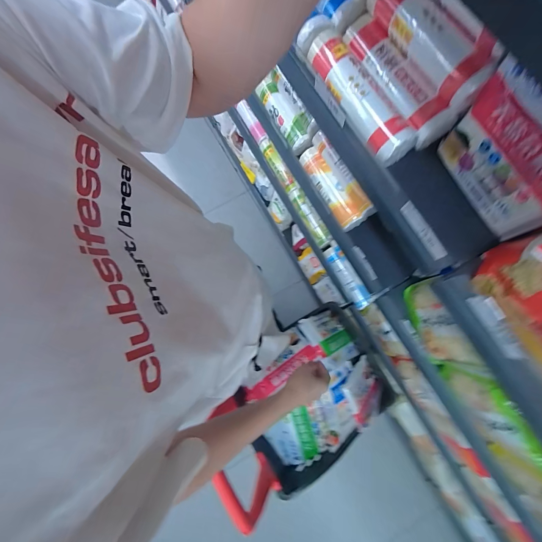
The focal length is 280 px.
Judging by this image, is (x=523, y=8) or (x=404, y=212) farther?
(x=404, y=212)

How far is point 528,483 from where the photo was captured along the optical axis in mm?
545

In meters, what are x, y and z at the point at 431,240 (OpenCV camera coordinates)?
(0.247, -0.047, 0.429)

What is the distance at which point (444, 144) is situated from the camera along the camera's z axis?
46.4 centimetres

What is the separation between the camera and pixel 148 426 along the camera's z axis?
0.193 m

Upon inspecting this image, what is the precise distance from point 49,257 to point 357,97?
1.573ft

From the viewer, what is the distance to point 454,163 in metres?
0.461

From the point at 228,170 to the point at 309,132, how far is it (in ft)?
3.173

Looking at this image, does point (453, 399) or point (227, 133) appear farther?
point (227, 133)

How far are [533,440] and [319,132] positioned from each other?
2.496 feet

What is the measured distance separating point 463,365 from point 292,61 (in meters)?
0.710

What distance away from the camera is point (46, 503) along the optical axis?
0.421 feet

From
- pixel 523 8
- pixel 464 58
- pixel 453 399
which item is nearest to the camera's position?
pixel 523 8

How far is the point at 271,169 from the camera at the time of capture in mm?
1127

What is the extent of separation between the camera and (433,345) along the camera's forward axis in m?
0.651

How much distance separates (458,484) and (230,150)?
5.833ft

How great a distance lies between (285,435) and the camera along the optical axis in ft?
2.765

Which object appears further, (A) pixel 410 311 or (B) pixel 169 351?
(A) pixel 410 311

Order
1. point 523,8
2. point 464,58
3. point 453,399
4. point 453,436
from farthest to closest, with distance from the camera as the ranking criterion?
1. point 453,436
2. point 453,399
3. point 464,58
4. point 523,8

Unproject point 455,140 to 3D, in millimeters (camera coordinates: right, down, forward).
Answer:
(295, -210, 447)

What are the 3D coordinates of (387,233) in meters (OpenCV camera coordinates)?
(0.313, -0.102, 0.750)

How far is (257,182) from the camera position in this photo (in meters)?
1.355

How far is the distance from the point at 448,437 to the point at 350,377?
0.318 meters
